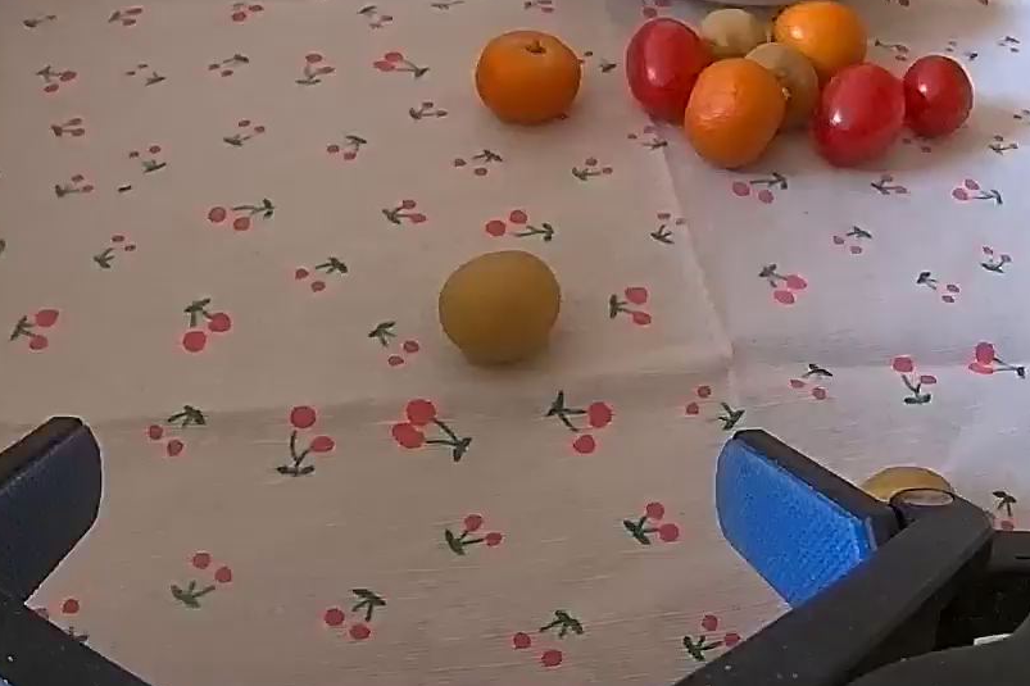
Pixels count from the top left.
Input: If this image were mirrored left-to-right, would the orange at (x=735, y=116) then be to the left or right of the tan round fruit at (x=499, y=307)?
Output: Left.
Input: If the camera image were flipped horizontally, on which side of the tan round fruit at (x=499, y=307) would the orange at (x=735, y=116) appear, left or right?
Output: Left.
